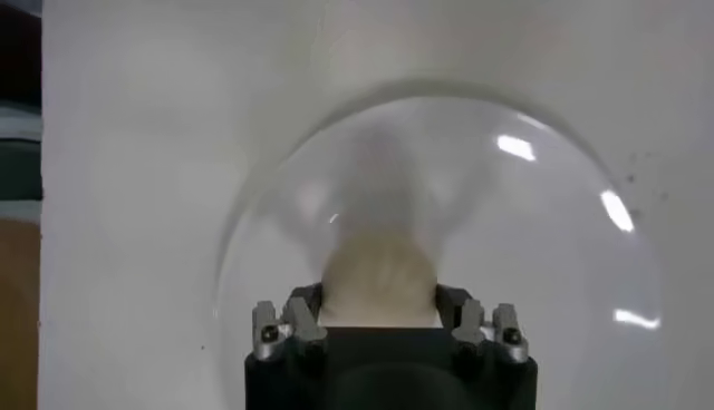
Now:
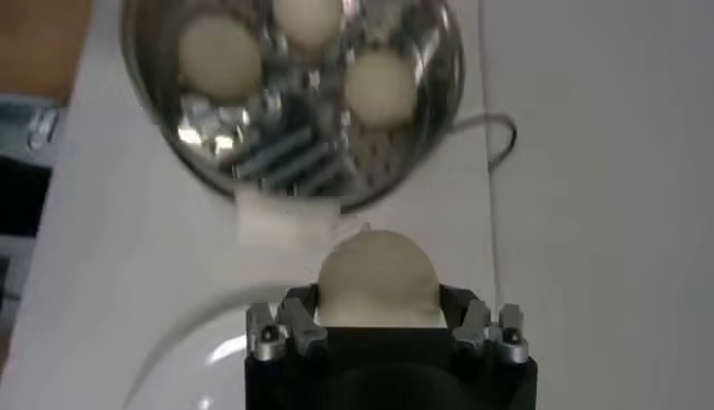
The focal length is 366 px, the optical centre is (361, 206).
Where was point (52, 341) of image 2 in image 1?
[93, 158]
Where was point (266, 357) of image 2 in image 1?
on the gripper
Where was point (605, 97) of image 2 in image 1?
out of view
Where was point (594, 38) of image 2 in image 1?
out of view
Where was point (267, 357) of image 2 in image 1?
on the gripper
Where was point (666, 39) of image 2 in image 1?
out of view
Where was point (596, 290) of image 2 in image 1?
out of view
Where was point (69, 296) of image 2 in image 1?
[103, 93]
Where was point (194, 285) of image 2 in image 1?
[284, 74]
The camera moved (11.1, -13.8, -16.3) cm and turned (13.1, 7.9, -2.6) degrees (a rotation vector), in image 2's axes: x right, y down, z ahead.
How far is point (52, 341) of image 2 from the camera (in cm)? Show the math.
Same point in image 1: (93, 158)
Lens distortion: small
With the camera's turn undone = (93, 158) rotated by (-13.1, -7.9, 2.6) degrees = (10, 227)
Parallax in y = 227 - 341 = -114 px
Pixels from centre = 227 - 206 = 21 px
Depth = (focal length * move down - pixels from centre * move ahead) / parallax = (366 * (-13.8) - 21 * (-16.3)) / (-114) = (-5050.8 - (-342.3)) / (-114) = -4708.5 / (-114) = 41.3 cm
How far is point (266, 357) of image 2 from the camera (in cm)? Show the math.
Same point in image 1: it moves with the camera, so can't triangulate
Estimated depth ≈ 14.1 cm
